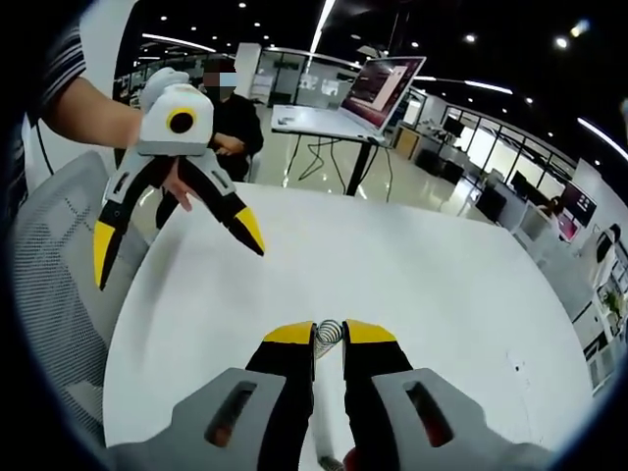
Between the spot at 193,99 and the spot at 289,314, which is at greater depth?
the spot at 289,314
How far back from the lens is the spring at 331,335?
approximately 0.11 m
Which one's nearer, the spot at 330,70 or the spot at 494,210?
the spot at 494,210
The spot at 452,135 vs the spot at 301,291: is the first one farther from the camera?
yes
